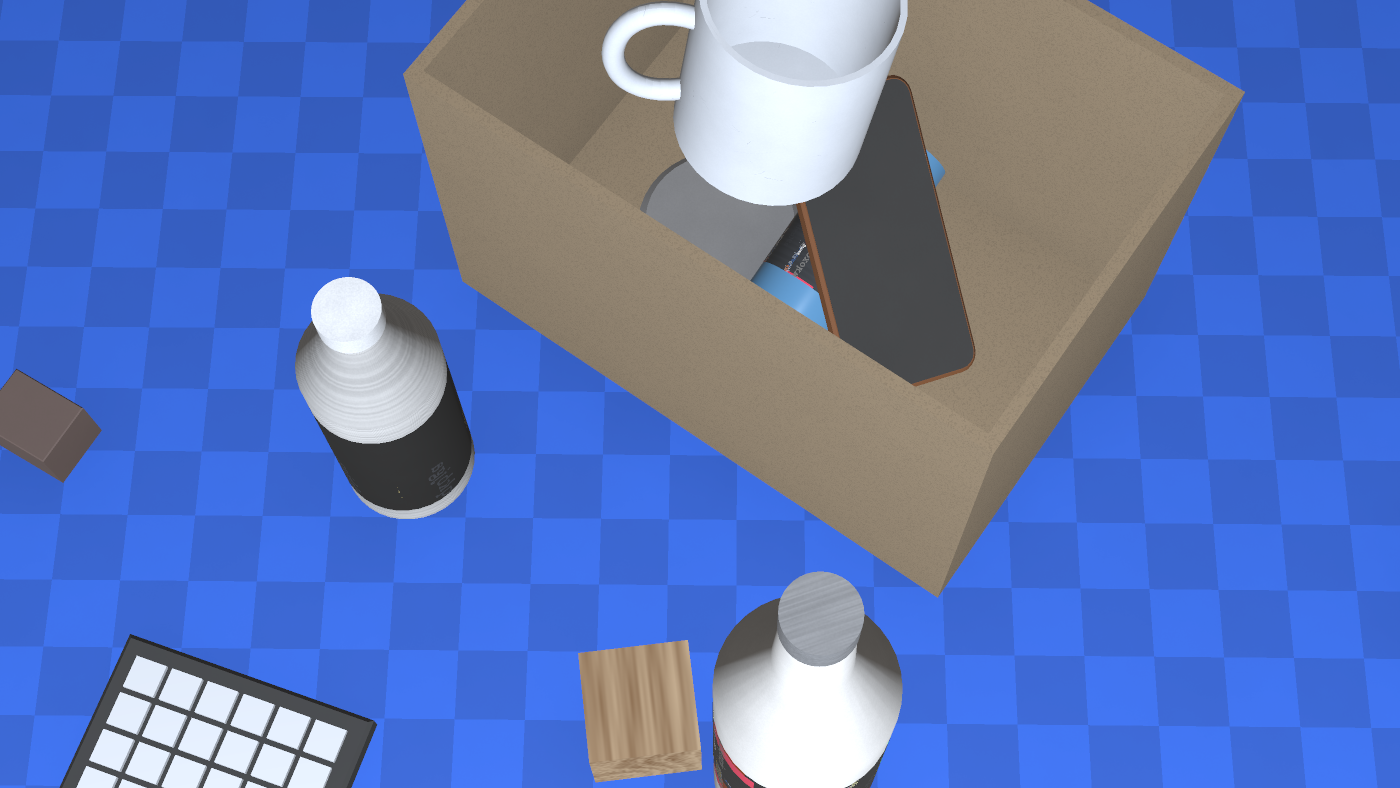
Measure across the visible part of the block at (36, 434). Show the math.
Actual size ≈ 3.7 cm
Edges: (22, 458), (60, 394)
Size in pixels = √((60 − 22)² + (458 − 394)²) = 74 px
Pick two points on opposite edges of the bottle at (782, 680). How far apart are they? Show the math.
Actual size ≈ 7.4 cm
Edges: (713, 680), (901, 680)
Size in pixels = 901 − 713 = 188 px
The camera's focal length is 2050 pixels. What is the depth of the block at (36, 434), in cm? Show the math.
Distance = focal length × actual size ÷ size in pixels = 2050 × 3.7 ÷ 74 = 102.5 cm
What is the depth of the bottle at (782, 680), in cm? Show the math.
Distance = focal length × actual size ÷ size in pixels = 2050 × 7.4 ÷ 188 = 80.7 cm
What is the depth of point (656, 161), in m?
1.108
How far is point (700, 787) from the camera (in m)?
0.991
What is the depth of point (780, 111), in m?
0.854
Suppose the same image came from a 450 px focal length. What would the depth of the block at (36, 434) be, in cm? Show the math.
Distance = focal length × actual size ÷ size in pixels = 450 × 3.7 ÷ 74 = 22.5 cm
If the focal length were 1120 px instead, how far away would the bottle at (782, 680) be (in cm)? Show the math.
Distance = focal length × actual size ÷ size in pixels = 1120 × 7.4 ÷ 188 = 44.1 cm
